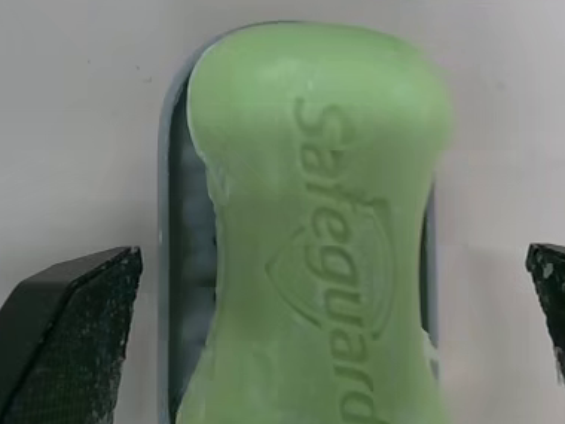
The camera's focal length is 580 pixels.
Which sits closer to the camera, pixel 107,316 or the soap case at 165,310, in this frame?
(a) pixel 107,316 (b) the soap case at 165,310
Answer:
(a) pixel 107,316
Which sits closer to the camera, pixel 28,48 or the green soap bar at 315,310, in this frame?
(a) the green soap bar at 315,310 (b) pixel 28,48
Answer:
(a) the green soap bar at 315,310
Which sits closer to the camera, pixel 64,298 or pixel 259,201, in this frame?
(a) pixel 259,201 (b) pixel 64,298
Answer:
(b) pixel 64,298
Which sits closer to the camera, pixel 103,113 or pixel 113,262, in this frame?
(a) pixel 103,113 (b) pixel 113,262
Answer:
(b) pixel 113,262
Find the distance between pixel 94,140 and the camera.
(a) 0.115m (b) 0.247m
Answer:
(a) 0.115m
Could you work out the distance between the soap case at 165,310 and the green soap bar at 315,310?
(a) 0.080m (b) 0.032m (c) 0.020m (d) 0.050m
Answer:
(b) 0.032m
